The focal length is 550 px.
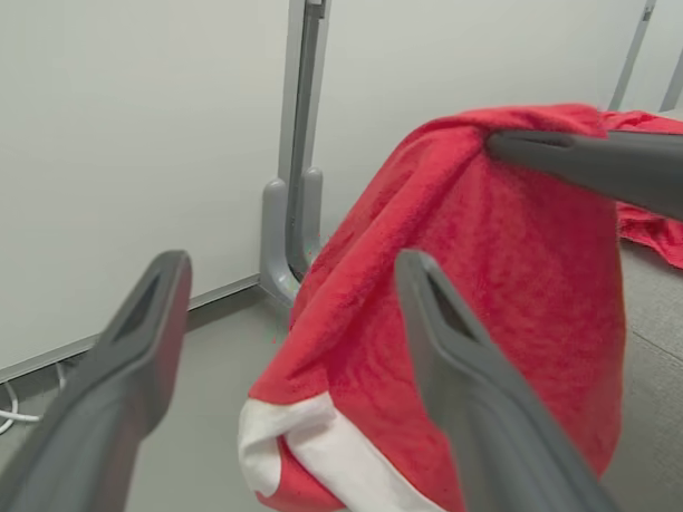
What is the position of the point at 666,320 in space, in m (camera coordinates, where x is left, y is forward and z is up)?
(-0.238, 0.412, -0.047)

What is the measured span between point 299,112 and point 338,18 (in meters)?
0.140

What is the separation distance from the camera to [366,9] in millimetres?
772

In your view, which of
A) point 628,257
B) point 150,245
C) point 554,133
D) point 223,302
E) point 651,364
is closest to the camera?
point 554,133

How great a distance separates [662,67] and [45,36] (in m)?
1.478

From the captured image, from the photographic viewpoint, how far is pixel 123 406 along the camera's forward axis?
0.073 metres

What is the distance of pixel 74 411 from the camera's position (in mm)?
69

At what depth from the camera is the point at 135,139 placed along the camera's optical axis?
0.616m

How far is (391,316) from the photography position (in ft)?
0.638

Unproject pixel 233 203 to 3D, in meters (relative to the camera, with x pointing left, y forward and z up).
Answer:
(0.154, 0.768, 0.075)

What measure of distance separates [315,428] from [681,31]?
157.0cm

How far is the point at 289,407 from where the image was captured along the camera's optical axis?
0.183 metres

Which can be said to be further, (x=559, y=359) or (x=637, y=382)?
(x=637, y=382)

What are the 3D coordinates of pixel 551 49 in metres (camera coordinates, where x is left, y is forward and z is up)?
(-0.446, 1.157, 0.439)

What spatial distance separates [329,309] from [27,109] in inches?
19.21

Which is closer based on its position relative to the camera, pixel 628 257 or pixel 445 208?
pixel 445 208

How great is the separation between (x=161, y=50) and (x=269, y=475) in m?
0.534

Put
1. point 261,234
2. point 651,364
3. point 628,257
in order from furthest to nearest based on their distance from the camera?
point 261,234, point 628,257, point 651,364

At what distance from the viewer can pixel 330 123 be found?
83.3cm

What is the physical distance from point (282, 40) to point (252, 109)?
98 mm

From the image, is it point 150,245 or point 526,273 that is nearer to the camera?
point 526,273

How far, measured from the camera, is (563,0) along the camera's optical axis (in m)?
1.096

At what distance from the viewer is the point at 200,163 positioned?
696mm
